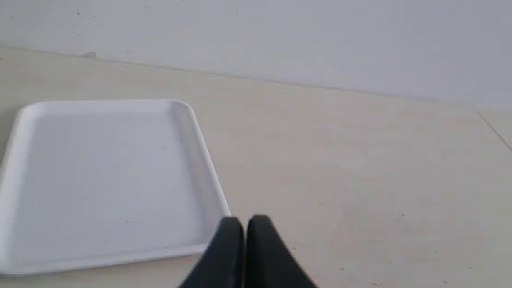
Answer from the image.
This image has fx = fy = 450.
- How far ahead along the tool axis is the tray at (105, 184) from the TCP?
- 28.1 centimetres
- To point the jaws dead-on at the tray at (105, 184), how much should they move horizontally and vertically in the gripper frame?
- 13.2 centimetres left and 12.7 centimetres down
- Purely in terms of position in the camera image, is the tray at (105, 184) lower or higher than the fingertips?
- higher
